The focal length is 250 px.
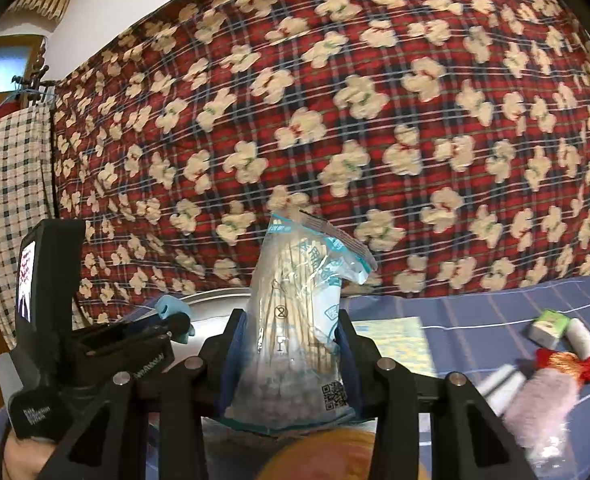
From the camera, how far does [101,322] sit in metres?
0.65

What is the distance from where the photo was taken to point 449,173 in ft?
1.06

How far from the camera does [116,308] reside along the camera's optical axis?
646 mm

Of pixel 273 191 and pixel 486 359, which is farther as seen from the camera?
pixel 273 191

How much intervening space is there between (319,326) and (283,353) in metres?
0.02

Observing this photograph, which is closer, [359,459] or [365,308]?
[359,459]

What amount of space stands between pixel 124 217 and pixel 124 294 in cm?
26.7

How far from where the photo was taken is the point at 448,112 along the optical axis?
0.29 m

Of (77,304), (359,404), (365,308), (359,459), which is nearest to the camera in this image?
(359,404)

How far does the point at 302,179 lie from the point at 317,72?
0.18 m

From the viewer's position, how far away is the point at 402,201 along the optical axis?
35.4 cm

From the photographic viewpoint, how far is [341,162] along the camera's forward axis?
35.3 centimetres

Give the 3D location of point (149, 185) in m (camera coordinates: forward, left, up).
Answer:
(0.452, 0.308, 0.119)

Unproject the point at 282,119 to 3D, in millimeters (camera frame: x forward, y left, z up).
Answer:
(354, 18, 187)

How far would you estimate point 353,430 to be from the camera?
13.3 cm

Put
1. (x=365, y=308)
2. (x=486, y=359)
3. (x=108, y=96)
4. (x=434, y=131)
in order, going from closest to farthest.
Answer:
(x=486, y=359) → (x=434, y=131) → (x=365, y=308) → (x=108, y=96)

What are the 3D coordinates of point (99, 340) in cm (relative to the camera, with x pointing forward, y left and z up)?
(14.4, 16.2, -8.1)

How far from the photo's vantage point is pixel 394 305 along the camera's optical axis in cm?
37.4

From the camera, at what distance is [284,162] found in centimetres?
37.1

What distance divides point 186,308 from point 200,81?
41.6 cm

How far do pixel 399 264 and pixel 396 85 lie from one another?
11.41 inches

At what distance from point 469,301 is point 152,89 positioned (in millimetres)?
762

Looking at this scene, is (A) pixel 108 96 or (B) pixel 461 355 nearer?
(B) pixel 461 355
